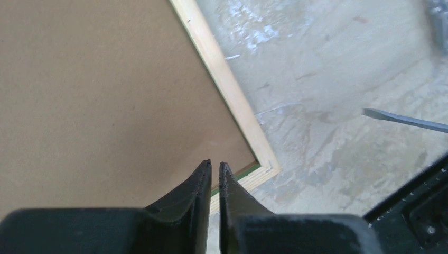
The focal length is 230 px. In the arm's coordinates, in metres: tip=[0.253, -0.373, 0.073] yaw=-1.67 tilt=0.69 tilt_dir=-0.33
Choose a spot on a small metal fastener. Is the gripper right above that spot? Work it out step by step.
Small metal fastener: at (431, 229)
Where the gripper would land: (207, 148)
Offset right in the image ≈ 0.280 m
Offset up in the image ≈ -0.119 m
Image right, in the arm's axes = (cos(yaw), sin(yaw)) = (cos(-1.67), sin(-1.67)) = (-0.099, -0.995)
Image up, in the arm's axes = (-sin(yaw), cos(yaw)) = (0.995, -0.099)
Move = offset right * image right + offset up * image up = 0.280 * (-0.099, -0.995) + (-0.119) * (0.995, -0.099) = (-0.146, -0.267) m
Goal = tip + move = (0.253, -0.373) + (-0.146, -0.267) = (0.107, -0.640) m
Distance to move = sqrt((-0.146)^2 + (-0.267)^2) = 0.304 m
Lined up (within 0.02 m)? 0.304 >= 0.02, so no
